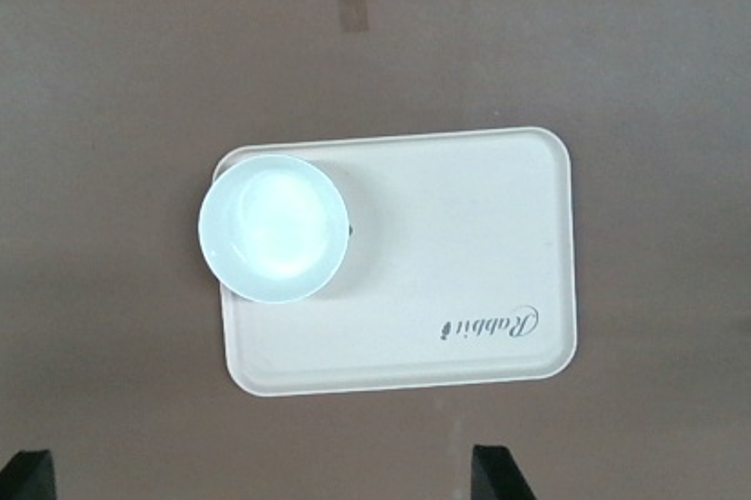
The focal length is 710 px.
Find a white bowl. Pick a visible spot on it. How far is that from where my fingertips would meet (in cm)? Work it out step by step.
Where the fingertips would meet: pixel (266, 461), depth ~ 16.4 cm
White bowl: pixel (275, 219), depth ~ 59.3 cm
Forward = object depth - fingertip depth = 59.3 - 16.4 = 42.9 cm
Right of the fingertips ~ -2.0 cm
Down from the fingertips ~ -4.2 cm
Straight-line distance = sqrt(forward**2 + right**2 + down**2) = sqrt(42.9**2 + (-2.0)**2 + (-4.2)**2) = 43.2 cm
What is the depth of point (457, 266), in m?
0.61
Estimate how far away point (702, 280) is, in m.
0.61
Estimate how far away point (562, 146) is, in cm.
59.9
